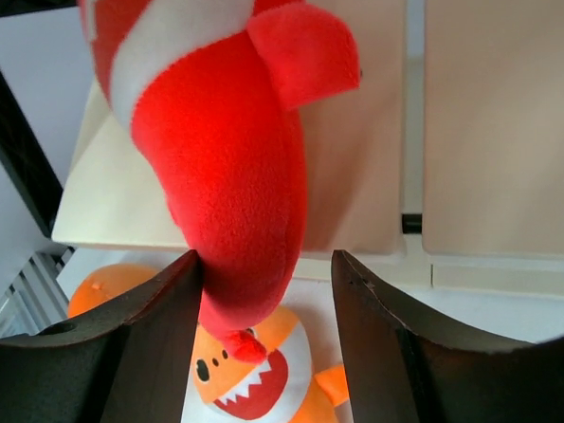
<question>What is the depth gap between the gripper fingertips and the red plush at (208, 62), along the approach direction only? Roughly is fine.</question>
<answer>For the fingertips to be even with the red plush at (208, 62), the arm must advance 3 cm.</answer>
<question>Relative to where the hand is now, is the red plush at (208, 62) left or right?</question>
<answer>The red plush at (208, 62) is positioned to the gripper's left.</answer>
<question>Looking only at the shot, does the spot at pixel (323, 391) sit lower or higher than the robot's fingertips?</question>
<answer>In the shot, the spot at pixel (323, 391) appears lower than the robot's fingertips.</answer>
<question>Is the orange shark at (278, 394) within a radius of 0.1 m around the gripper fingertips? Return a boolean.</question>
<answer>false</answer>
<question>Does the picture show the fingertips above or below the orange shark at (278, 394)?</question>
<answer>The fingertips appear above the orange shark at (278, 394) in the picture.</answer>
